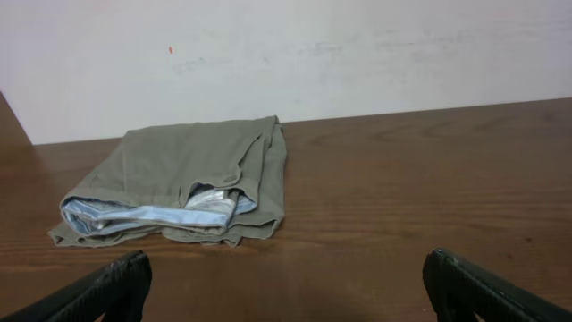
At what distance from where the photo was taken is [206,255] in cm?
32.4

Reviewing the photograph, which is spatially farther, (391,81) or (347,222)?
(391,81)

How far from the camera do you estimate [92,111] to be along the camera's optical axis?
1.970 feet

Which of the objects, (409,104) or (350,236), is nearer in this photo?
(350,236)

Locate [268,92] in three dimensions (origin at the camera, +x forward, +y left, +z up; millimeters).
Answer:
(591, 41, 140)

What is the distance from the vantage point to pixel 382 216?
14.00 inches

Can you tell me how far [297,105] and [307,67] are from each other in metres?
0.078

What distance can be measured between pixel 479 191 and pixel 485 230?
0.248 feet

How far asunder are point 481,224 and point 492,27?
0.425m

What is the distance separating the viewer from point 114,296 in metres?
0.076

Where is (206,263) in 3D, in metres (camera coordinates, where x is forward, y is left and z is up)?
(0.314, 0.090, -0.110)

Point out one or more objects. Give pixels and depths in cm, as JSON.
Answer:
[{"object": "white wall", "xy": [313, 45], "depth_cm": 55.0}]

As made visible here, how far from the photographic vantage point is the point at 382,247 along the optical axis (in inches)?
12.32

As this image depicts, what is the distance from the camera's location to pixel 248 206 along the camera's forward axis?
0.354 m

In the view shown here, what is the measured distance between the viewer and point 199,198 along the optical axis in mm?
354

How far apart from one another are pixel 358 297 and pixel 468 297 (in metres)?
0.215

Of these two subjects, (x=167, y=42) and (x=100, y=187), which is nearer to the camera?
(x=100, y=187)

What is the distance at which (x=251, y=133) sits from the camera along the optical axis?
474 millimetres
